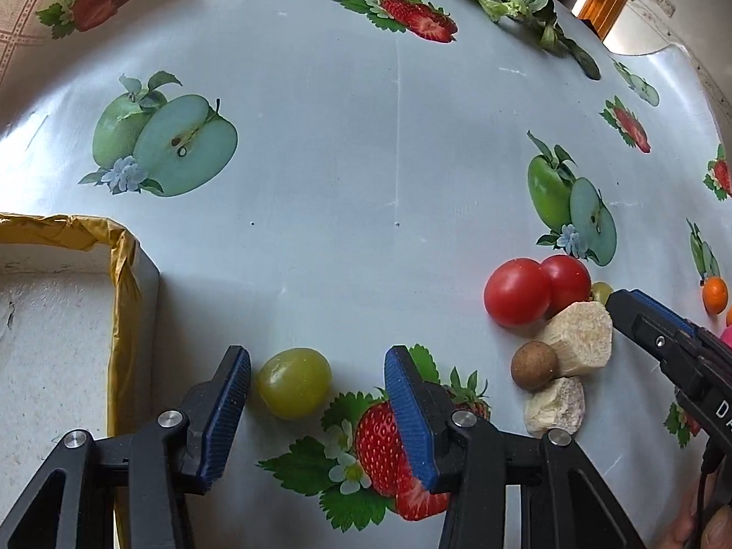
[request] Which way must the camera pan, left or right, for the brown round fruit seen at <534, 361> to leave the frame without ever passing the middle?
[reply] left
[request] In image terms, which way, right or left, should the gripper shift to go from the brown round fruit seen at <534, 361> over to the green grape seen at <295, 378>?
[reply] left
